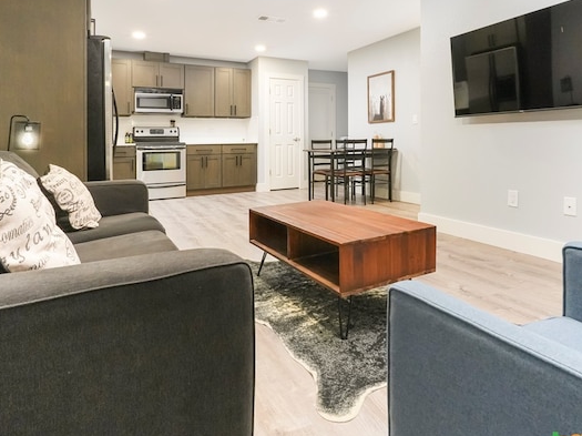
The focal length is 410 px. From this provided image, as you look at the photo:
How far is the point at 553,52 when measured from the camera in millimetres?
2745

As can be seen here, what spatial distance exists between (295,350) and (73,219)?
1.30 metres

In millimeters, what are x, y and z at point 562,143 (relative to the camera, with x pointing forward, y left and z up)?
(2886, -1938, 532)

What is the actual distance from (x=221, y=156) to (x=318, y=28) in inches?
108

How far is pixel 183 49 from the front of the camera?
21.3ft

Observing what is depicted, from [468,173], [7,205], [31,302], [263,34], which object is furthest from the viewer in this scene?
[263,34]

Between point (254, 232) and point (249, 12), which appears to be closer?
point (254, 232)

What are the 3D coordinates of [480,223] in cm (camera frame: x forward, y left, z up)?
(359, -166, -5)

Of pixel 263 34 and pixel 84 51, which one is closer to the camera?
pixel 84 51

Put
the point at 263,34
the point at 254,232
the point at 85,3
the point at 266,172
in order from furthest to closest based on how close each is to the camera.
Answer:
the point at 266,172 → the point at 263,34 → the point at 85,3 → the point at 254,232

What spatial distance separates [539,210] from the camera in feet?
10.1

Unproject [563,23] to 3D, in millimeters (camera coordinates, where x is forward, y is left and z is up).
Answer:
(2663, -1820, 1295)

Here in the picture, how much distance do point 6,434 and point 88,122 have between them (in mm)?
3158

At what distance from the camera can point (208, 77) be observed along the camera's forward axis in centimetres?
703

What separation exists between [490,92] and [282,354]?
8.93ft

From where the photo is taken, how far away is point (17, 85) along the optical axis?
2916mm

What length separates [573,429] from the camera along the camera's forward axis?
55 cm

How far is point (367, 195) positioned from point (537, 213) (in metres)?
3.55

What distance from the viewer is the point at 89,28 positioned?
10.8 ft

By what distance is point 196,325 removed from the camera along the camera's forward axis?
2.80 feet

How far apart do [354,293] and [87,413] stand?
119 cm

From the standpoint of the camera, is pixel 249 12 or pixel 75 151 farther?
pixel 249 12

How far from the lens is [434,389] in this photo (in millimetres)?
765
